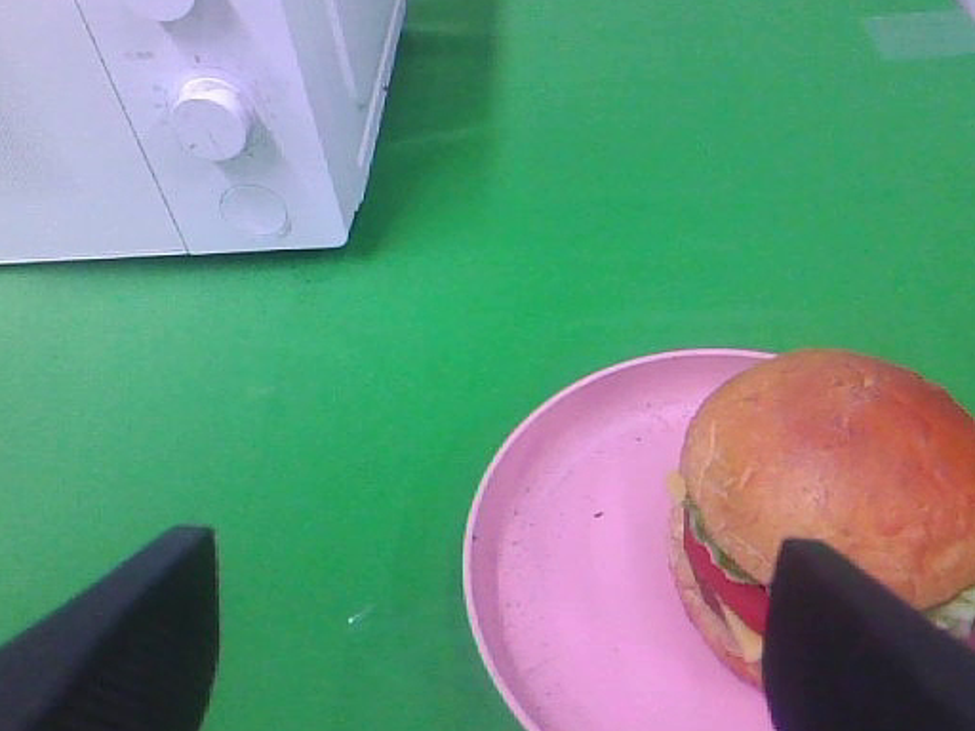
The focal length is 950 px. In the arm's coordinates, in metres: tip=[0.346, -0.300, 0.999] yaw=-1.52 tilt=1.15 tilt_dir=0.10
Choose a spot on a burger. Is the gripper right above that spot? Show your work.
Burger: at (842, 482)
Where the gripper would land: below the picture
Error right in the picture ≈ 0.088 m
Error up in the picture ≈ 0.102 m
Picture right, in the arm's axes = (cos(yaw), sin(yaw)) = (cos(-1.52), sin(-1.52)) = (0.051, -0.999)
Picture up, in the arm's axes = (-sin(yaw), cos(yaw)) = (0.999, 0.051)
Move = error right · picture right + error up · picture up = 0.088 · (0.051, -0.999) + 0.102 · (0.999, 0.051) = (0.106, -0.083) m
New position = tip + move = (0.346, -0.300) + (0.106, -0.083) = (0.452, -0.383) m
Distance to move = √(0.106² + (-0.083)²) = 0.135 m
Lined up (within 0.02 m)? 0.135 ≥ 0.02, so no
